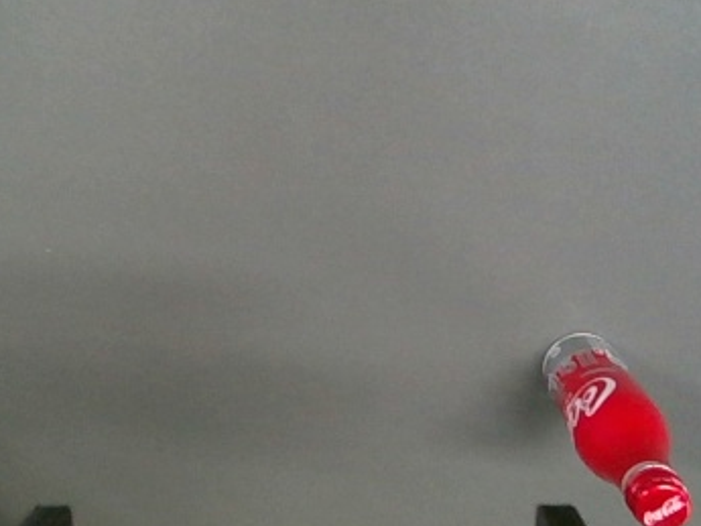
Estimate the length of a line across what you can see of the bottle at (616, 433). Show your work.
Physical span: about 4.8 cm
Endpoints: (580, 452), (660, 412)
Span in pixels = sqrt((660 - 580)^2 + (452 - 412)^2) = 89 px
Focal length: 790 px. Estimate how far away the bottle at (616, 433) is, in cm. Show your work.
Distance from the camera = focal length * physical span / span in pixels = 790 * 4.8 / 89 = 42.6 cm
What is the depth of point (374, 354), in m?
0.548
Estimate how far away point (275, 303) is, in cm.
54.4
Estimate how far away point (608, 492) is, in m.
0.562
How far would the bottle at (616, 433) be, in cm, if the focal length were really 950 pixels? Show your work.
Distance from the camera = focal length * physical span / span in pixels = 950 * 4.8 / 89 = 51.2 cm
